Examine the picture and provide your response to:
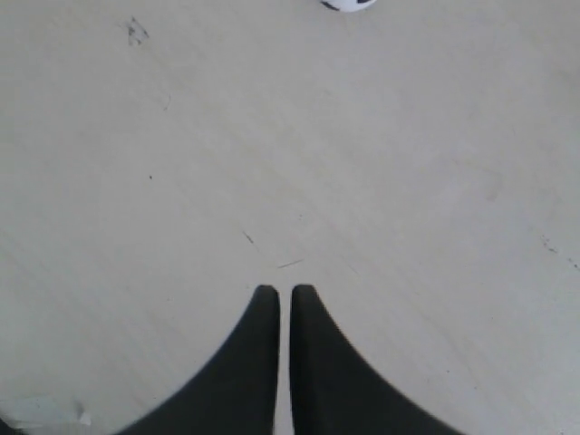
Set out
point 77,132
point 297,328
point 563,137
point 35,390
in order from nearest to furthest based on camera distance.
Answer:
point 297,328
point 563,137
point 77,132
point 35,390

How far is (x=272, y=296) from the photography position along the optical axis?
0.353ft

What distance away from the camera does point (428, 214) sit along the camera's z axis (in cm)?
22.1

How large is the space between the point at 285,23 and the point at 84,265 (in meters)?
0.17

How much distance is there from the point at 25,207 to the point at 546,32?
26.8cm

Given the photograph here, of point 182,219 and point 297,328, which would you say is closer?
point 297,328

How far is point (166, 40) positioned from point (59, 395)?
21.2 centimetres

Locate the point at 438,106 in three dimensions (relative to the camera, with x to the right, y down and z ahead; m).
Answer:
(0.070, -0.043, 0.209)

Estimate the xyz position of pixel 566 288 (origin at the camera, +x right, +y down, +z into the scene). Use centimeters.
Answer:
(13.7, 4.4, 22.3)

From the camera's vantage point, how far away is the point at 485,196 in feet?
0.71

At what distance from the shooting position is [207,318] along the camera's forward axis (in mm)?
245

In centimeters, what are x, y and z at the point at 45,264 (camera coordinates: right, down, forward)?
(-13.3, 3.6, 24.6)

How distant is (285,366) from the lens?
0.10m

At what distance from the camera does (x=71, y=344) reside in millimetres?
256

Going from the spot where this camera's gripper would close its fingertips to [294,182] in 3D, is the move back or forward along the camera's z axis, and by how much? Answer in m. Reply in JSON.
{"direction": "forward", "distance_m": 0.104}

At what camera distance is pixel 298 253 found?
0.23 meters

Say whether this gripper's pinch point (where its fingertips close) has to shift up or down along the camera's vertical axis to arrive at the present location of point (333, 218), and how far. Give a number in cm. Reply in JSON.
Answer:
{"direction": "up", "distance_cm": 2.2}

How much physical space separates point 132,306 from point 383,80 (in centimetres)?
17.8

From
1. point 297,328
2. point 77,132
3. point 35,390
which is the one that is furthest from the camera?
point 35,390

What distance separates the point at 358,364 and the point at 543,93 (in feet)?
0.58

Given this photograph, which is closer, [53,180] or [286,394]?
[286,394]

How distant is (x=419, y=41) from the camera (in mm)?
204

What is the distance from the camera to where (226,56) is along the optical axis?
0.700 feet

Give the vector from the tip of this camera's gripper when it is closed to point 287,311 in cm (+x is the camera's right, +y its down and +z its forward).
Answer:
(0.0, -0.6, -1.9)

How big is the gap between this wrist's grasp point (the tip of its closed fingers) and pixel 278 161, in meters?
0.11

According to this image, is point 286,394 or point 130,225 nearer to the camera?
point 286,394

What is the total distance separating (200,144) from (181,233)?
0.05 m
